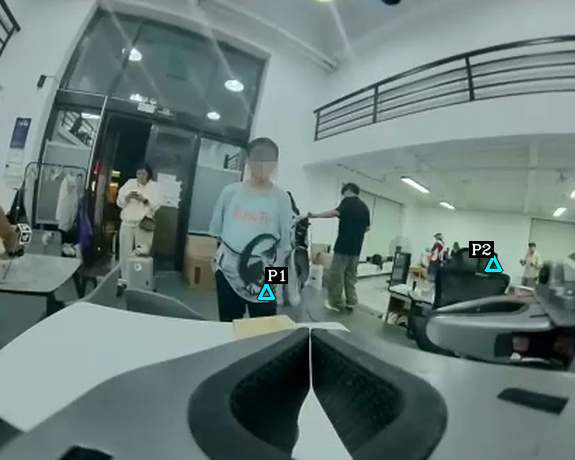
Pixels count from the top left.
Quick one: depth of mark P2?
0.96 metres
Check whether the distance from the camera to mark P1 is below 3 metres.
yep
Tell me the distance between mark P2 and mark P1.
1.41 metres
